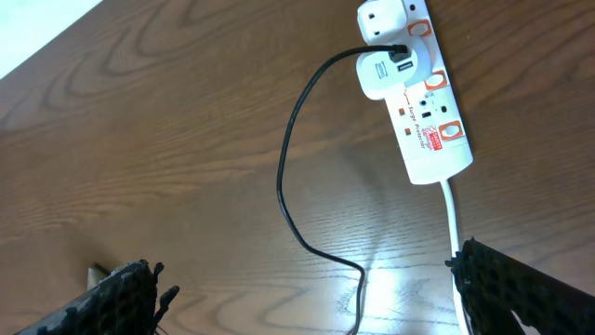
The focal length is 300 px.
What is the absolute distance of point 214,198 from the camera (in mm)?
470

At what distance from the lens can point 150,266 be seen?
552 mm

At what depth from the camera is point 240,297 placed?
1.568ft

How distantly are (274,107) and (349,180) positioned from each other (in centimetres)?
13.8

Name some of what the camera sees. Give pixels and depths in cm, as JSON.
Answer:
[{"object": "white adapter", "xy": [379, 72], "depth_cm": 29.4}]

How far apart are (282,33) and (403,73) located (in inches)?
7.01

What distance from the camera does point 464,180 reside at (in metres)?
0.329

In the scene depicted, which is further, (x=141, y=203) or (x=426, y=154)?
(x=141, y=203)

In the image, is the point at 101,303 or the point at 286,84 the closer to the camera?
the point at 101,303

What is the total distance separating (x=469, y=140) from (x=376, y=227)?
0.473 feet

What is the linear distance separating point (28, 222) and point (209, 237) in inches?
21.08

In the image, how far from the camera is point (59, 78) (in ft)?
1.903

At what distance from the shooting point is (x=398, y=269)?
1.216 ft

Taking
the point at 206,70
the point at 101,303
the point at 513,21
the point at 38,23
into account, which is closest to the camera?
the point at 101,303

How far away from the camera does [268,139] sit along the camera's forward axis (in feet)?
1.370

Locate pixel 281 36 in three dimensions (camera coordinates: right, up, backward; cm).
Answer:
(-1.7, 16.7, -38.9)

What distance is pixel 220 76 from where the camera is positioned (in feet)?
1.423

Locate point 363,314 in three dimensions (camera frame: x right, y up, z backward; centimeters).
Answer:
(9.2, -19.8, -39.8)
